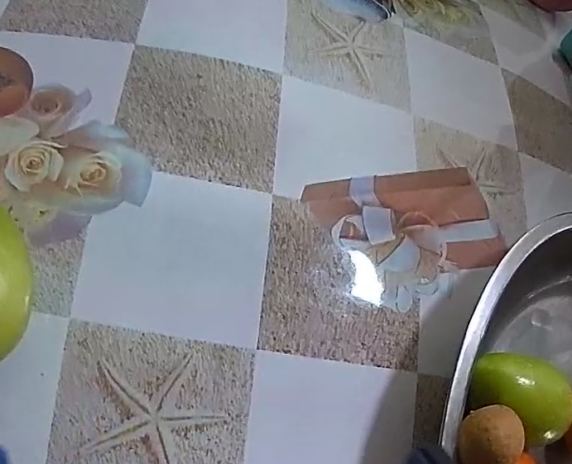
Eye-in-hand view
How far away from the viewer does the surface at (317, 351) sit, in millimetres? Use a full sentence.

Measured from the camera, the surface at (317, 351) is 186 mm away.

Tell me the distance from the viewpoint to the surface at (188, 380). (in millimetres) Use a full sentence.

In camera coordinates, the surface at (188, 380) has a depth of 168 mm.

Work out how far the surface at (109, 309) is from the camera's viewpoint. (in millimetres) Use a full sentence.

From the viewpoint of this photo, the surface at (109, 309) is 168 mm away.

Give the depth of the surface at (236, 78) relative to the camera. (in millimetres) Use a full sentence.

In camera coordinates, the surface at (236, 78) has a depth of 219 mm.

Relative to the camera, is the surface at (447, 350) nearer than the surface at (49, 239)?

no

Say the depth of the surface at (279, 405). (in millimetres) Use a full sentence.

In camera coordinates, the surface at (279, 405) has a depth of 174 mm.

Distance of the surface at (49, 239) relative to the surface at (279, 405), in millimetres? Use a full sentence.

In the real scene, the surface at (279, 405) and the surface at (49, 239) are separated by 103 mm, point to point.

